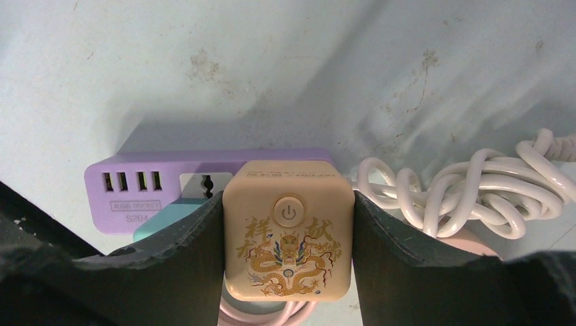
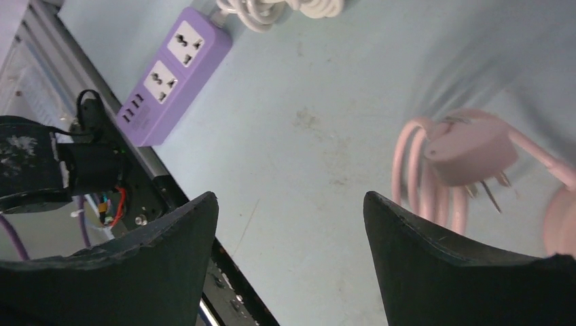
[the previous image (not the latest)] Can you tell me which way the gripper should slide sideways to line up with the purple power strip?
Left.
